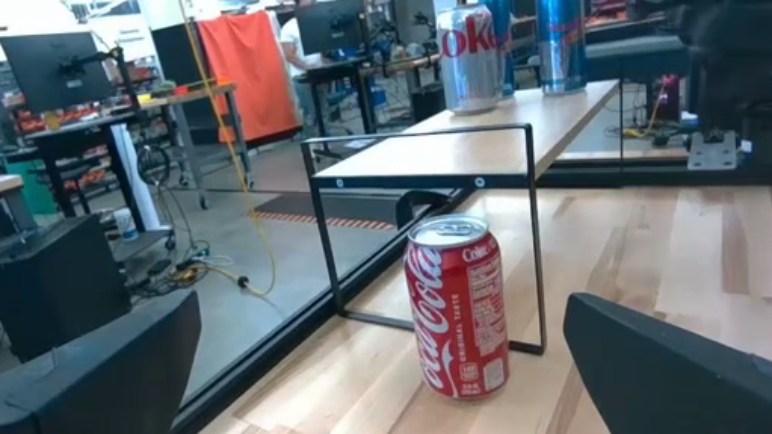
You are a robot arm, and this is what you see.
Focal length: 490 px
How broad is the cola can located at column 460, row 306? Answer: 0.060 meters
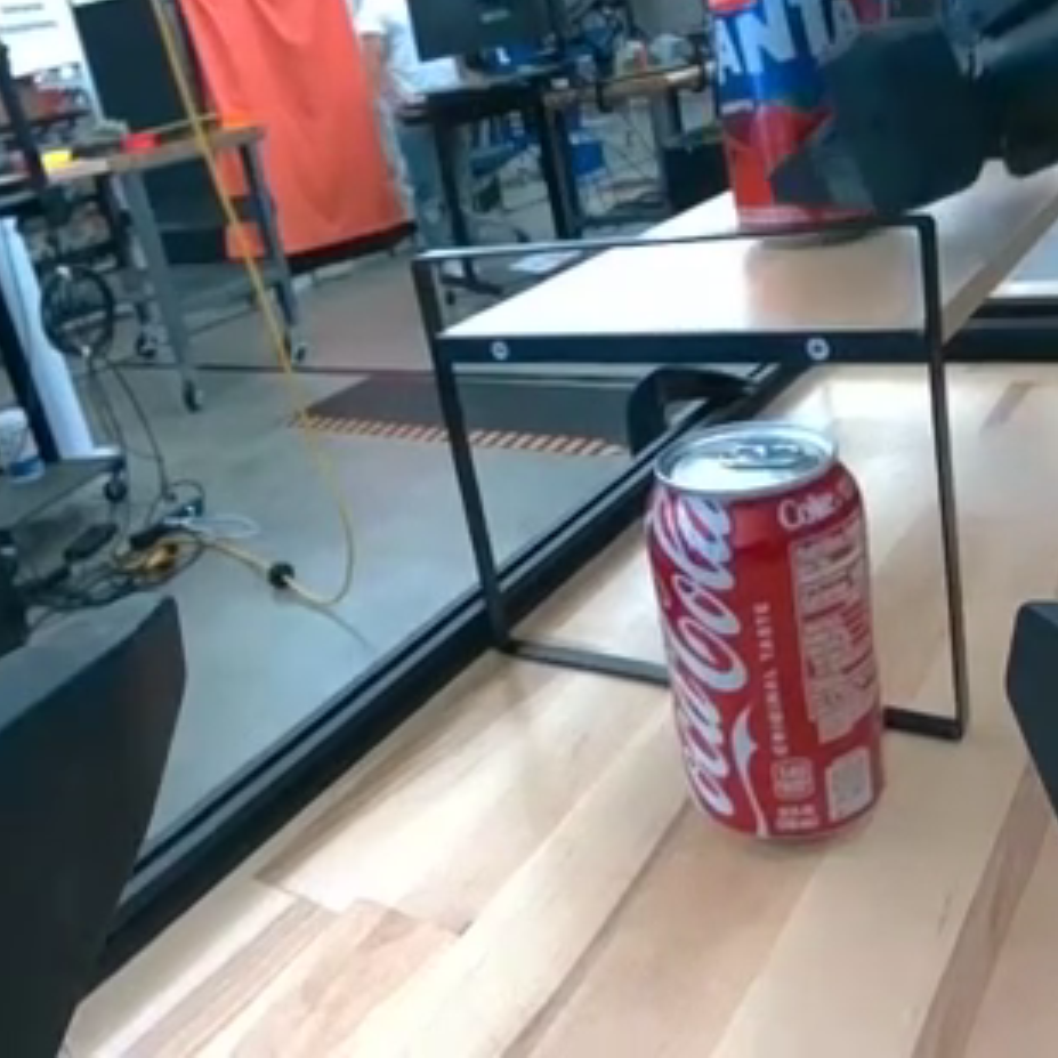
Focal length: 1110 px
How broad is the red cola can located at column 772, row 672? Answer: 0.061 meters
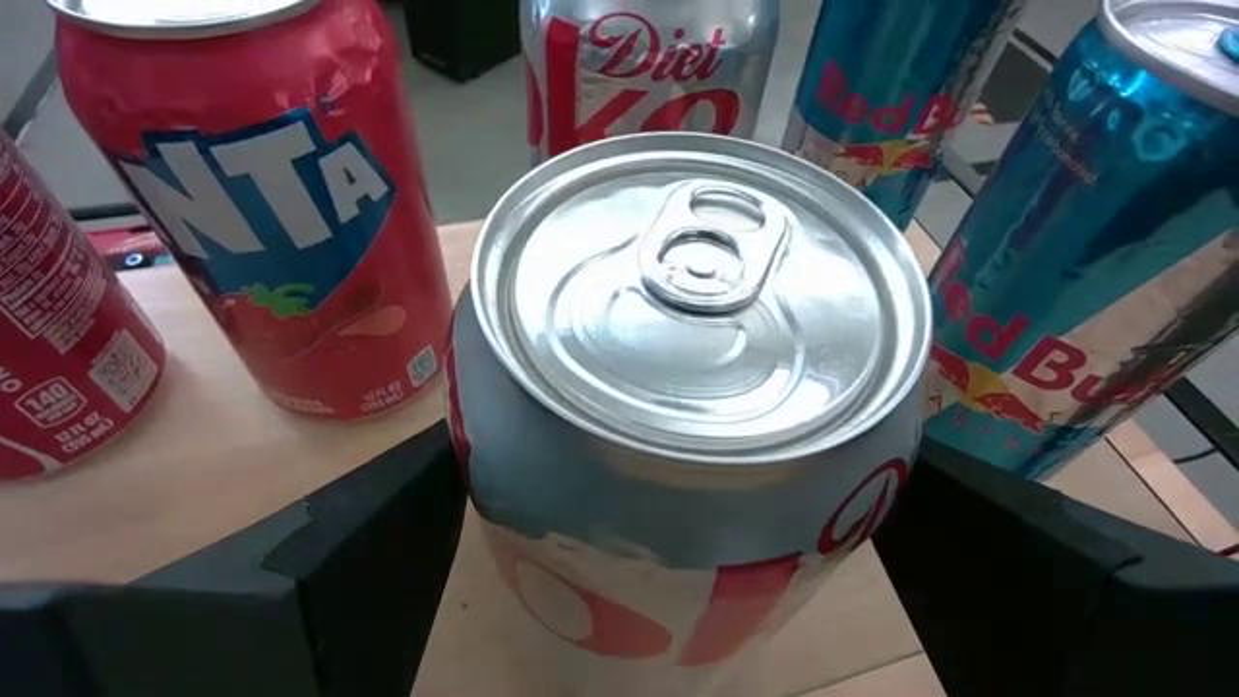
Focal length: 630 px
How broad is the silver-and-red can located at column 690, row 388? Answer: 0.063 meters
